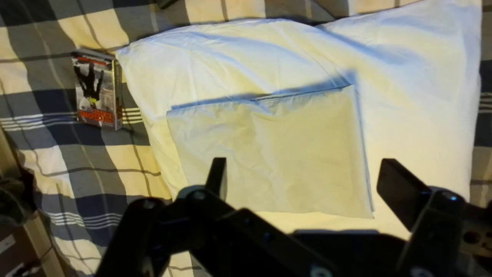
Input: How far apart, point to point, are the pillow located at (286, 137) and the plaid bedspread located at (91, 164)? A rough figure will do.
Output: roughly 57 centimetres
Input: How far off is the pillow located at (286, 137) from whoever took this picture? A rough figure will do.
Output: roughly 50 centimetres
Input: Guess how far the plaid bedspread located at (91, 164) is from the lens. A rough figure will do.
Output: roughly 77 centimetres
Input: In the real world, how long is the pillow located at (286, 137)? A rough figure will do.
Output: roughly 35 centimetres
